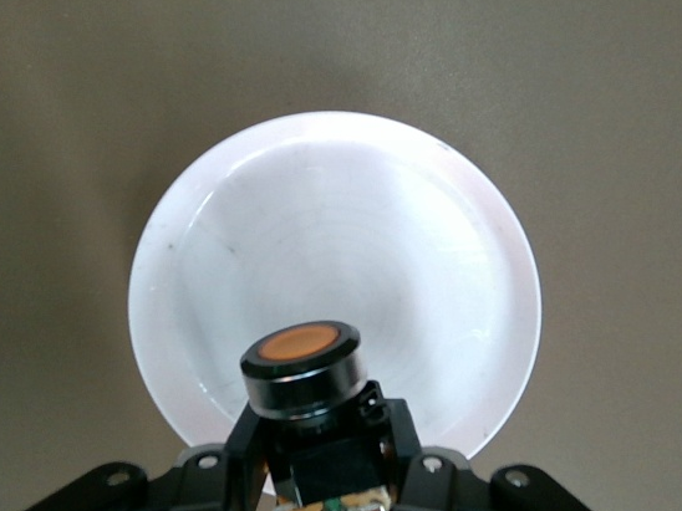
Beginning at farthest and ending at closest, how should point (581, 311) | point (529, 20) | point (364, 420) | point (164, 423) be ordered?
1. point (164, 423)
2. point (581, 311)
3. point (529, 20)
4. point (364, 420)

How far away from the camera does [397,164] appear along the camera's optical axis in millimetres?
212

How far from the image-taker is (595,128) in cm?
21.1

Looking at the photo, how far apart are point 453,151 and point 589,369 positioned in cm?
13.3

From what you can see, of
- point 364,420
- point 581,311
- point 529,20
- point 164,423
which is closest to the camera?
point 364,420

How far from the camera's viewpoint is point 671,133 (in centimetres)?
21.0

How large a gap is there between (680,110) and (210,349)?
24.5 cm

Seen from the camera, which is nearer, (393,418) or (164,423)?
(393,418)

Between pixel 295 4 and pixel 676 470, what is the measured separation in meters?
0.299

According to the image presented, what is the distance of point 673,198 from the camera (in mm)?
215

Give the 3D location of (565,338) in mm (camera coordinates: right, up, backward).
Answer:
(111, -41, -232)

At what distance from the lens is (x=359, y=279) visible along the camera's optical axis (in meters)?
0.228

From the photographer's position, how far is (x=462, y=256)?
0.723 ft

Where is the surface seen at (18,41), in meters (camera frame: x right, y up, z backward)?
(-0.142, 0.095, -0.217)

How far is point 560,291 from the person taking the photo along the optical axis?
22.8cm

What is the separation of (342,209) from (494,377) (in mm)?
107

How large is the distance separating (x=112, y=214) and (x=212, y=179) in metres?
0.056

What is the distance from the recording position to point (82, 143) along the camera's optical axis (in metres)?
0.225

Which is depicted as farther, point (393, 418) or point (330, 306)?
point (330, 306)

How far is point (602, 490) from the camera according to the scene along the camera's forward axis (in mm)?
249

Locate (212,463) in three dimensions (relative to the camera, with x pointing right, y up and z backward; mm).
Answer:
(-31, -51, -119)

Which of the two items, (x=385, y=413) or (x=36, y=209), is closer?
(x=385, y=413)

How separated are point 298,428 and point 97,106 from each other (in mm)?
174
